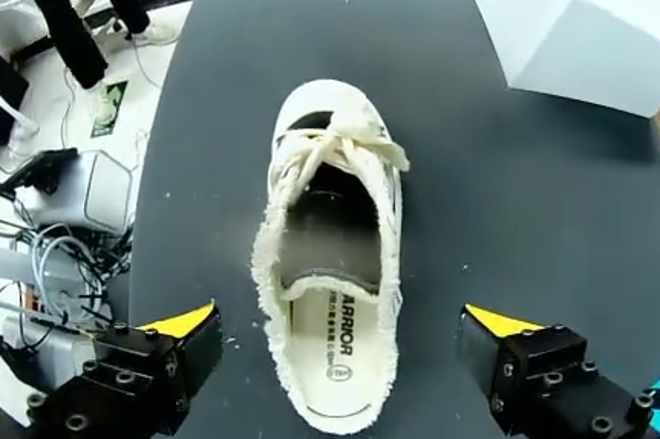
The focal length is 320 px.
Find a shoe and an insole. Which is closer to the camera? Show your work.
Shoe: at (326, 248), depth ≈ 18.0 cm
Insole: at (336, 355), depth ≈ 20.4 cm
Depths: 18.0 < 20.4
Answer: shoe
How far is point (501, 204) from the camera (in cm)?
27.0
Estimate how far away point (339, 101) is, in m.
0.227
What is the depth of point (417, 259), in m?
0.254
